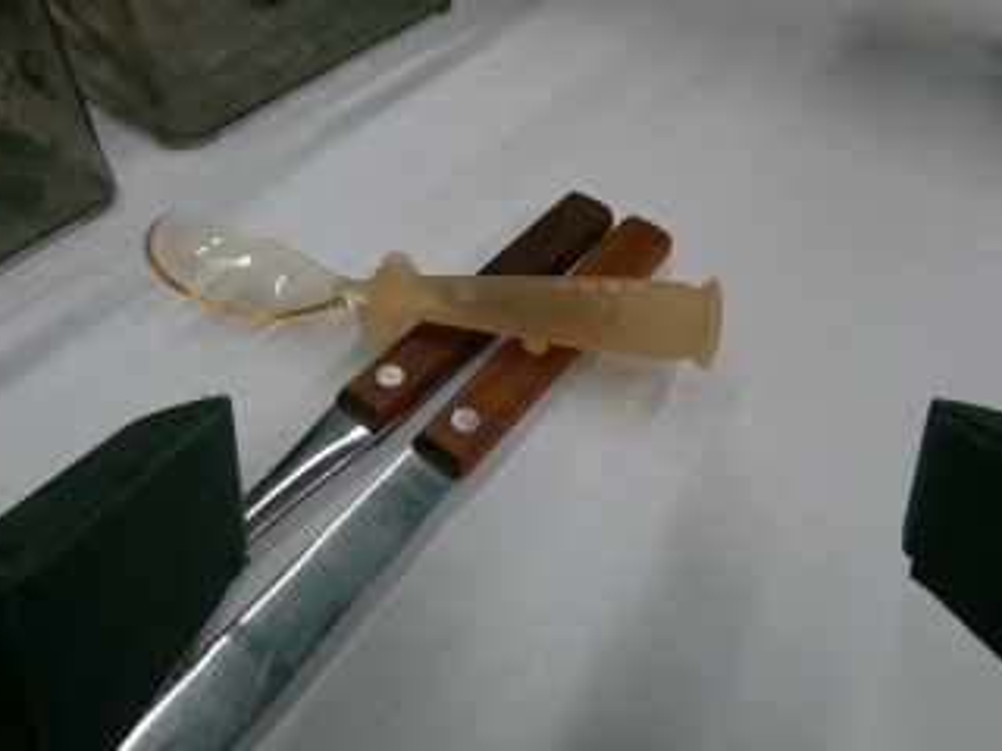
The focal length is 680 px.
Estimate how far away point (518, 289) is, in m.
0.15
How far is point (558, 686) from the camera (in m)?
0.12
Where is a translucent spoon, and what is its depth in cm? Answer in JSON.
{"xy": [242, 273], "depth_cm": 17.1}
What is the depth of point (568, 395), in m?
0.16
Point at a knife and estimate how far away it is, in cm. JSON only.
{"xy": [267, 646], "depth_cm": 11.8}
